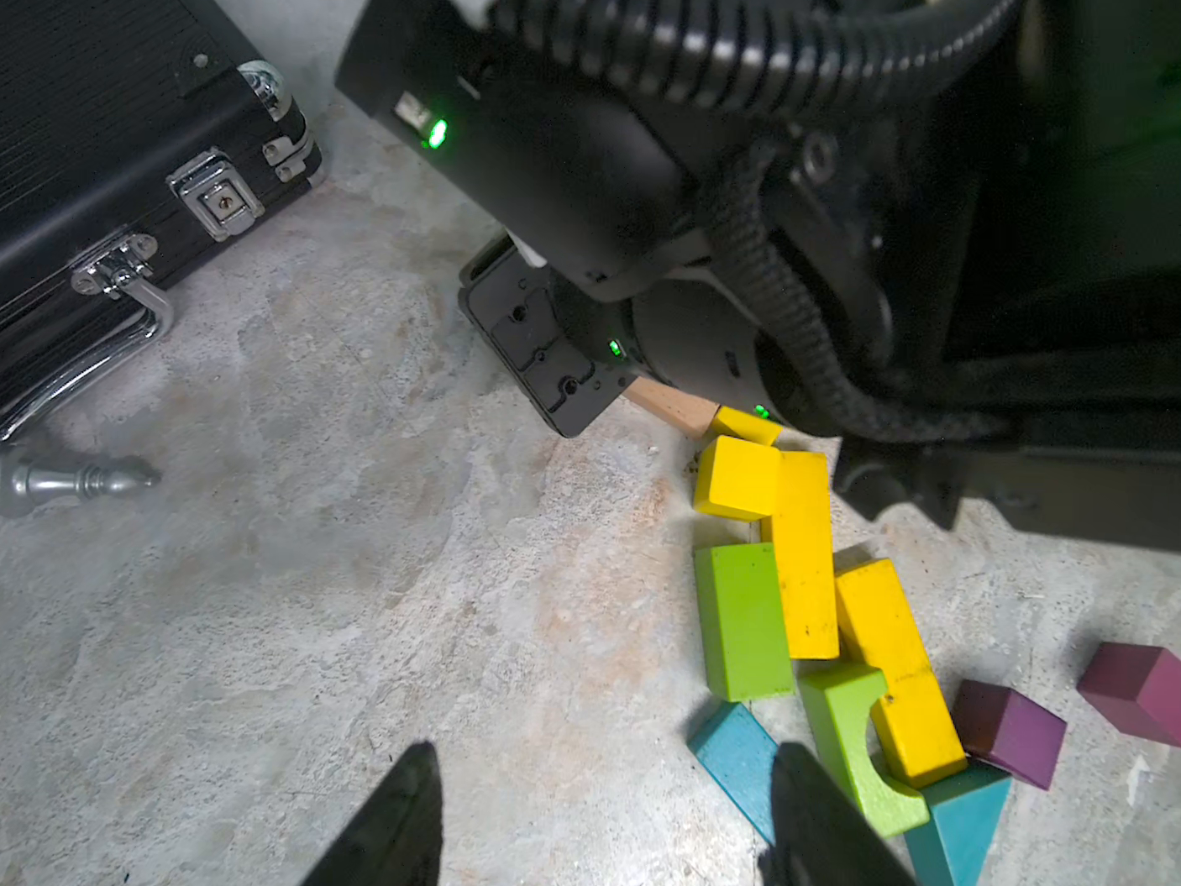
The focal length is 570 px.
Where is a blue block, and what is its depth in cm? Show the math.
Pixel: (947, 846)
Edge pixels: (926, 824), (989, 847)
Apparent size = √((989 - 926)² + (847 - 824)²) = 67 px
Physical size ≈ 2.7 cm
Depth = focal length · physical size / apparent size = 570 · 2.7 / 67 = 23.0 cm
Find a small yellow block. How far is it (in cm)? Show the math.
Pixel: (741, 469)
Edge pixels: (699, 473), (777, 483)
Apparent size = √((777 - 699)² + (483 - 473)²) = 79 px
Physical size ≈ 3.5 cm
Depth = focal length · physical size / apparent size = 570 · 3.5 / 79 = 25.3 cm
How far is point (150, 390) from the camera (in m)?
0.27
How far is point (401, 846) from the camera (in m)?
0.07
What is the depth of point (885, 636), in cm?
26.1
